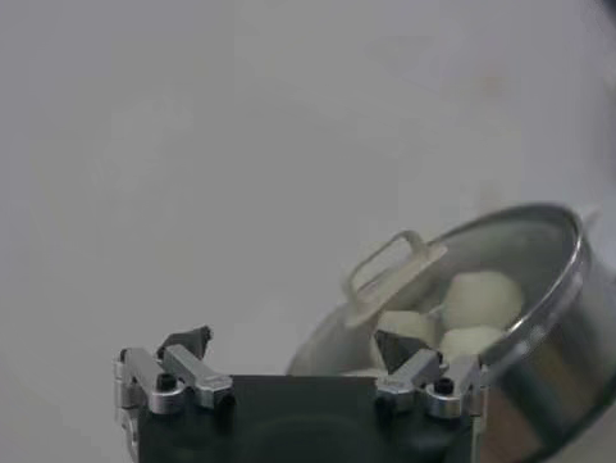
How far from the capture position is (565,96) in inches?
32.80

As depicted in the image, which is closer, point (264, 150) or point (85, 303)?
point (85, 303)

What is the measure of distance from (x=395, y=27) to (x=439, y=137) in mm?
217

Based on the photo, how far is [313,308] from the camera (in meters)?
0.700

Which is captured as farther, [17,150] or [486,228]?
[17,150]

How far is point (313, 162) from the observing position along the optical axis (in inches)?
28.62

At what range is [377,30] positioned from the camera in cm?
76.8

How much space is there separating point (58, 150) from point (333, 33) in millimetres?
507

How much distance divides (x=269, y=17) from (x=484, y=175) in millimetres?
478

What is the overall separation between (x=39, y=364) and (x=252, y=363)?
323 mm

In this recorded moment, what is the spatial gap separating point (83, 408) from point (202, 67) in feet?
1.899

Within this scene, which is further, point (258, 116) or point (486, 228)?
point (258, 116)

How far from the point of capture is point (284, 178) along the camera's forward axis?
2.342 feet

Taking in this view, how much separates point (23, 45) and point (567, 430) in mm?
843

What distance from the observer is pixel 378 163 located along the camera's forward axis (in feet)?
2.449

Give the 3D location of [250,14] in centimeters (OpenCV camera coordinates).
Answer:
(-10.3, -38.5, 74.2)

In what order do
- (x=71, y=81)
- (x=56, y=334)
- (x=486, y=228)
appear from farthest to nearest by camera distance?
1. (x=71, y=81)
2. (x=56, y=334)
3. (x=486, y=228)

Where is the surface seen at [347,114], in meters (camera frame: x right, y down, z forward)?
(0.068, -0.203, 0.743)

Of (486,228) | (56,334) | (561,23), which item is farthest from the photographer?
(561,23)

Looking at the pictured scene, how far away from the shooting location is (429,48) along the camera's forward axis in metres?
0.783

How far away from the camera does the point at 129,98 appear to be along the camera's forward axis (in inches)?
26.69

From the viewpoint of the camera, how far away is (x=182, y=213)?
670mm

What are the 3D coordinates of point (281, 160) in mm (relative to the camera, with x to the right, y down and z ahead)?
(-47, -120, 716)
